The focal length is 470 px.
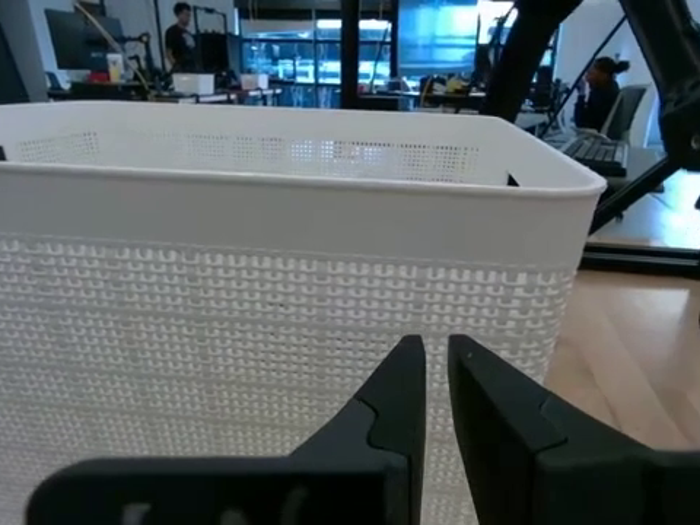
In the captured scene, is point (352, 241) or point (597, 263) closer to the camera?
point (352, 241)

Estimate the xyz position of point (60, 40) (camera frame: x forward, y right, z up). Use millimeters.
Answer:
(3519, -2051, 1582)

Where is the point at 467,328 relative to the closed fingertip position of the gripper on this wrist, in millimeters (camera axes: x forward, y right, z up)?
(50, 21, -2)

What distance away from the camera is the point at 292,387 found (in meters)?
0.179

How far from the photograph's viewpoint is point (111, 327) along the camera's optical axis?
0.179m

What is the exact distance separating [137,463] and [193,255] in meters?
0.129

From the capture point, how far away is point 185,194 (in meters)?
0.150

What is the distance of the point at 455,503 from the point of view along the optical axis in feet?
0.633

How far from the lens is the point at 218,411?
0.189 metres

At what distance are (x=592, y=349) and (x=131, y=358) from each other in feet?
1.393

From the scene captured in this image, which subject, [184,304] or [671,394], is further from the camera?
[671,394]

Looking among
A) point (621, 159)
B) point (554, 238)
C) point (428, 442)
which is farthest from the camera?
point (621, 159)

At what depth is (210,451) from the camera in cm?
19.9

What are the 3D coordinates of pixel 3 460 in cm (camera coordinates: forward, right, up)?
(22.0, -15.4, -8.8)

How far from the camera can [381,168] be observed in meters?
0.408

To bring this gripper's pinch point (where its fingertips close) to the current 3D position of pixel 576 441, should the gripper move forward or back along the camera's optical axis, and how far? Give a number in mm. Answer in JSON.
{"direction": "back", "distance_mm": 51}

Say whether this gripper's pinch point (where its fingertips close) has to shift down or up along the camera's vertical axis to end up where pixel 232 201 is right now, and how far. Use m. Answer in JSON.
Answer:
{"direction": "up", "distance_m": 0.039}

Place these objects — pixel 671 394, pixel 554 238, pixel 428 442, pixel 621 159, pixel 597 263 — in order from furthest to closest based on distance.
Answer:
1. pixel 621 159
2. pixel 597 263
3. pixel 671 394
4. pixel 428 442
5. pixel 554 238

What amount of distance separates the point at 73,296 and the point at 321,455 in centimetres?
15.1

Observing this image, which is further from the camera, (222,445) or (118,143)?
(118,143)

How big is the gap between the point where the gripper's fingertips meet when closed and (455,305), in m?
0.049

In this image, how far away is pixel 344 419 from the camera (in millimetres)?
68

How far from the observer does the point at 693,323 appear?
19.44 inches

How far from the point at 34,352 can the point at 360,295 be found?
0.131m

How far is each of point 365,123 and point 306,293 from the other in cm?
27.6

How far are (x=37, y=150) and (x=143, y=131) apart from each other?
0.278 feet

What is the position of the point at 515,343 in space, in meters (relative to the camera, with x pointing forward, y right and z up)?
(0.158, 0.057, -0.028)
